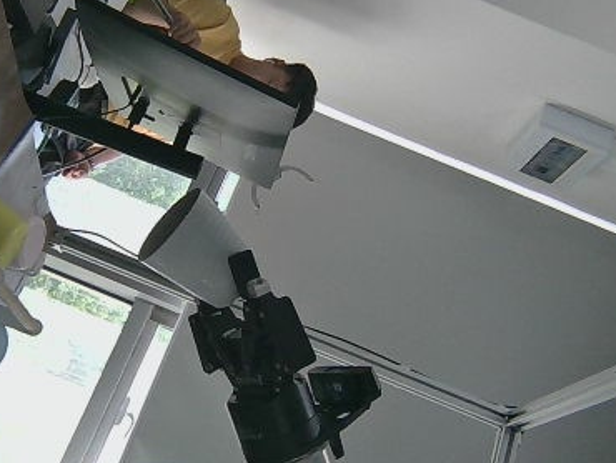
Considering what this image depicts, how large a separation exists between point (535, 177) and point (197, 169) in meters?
1.87

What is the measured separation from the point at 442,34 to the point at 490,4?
7.91 inches

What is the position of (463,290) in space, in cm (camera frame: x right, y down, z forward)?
(55.7, 21.4, 283.9)

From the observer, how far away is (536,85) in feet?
8.31

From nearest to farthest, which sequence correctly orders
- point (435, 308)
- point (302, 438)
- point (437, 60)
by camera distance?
1. point (302, 438)
2. point (437, 60)
3. point (435, 308)

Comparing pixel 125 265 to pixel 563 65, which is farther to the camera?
pixel 563 65

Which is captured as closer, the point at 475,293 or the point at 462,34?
the point at 462,34

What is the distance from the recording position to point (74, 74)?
1.44 metres

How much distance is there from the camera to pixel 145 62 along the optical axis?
1.04 m

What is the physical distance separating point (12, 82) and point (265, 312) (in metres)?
0.52

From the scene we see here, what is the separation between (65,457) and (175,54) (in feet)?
6.44

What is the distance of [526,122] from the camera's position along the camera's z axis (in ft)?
8.88

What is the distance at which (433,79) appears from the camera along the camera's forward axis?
266.0 cm

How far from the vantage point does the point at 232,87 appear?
39.60 inches

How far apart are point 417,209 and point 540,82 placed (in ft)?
2.09

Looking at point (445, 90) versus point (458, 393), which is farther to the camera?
point (445, 90)

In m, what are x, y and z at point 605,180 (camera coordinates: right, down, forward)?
(1.024, -0.174, 2.785)

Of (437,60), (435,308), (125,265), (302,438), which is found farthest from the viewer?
(435,308)

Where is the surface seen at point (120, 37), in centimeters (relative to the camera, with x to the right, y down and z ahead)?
(-24.4, -25.3, 100.2)

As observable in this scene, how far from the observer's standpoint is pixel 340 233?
2835 mm

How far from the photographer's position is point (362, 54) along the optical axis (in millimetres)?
2669

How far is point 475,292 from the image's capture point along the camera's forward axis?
2844 millimetres

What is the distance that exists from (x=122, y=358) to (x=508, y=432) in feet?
5.44
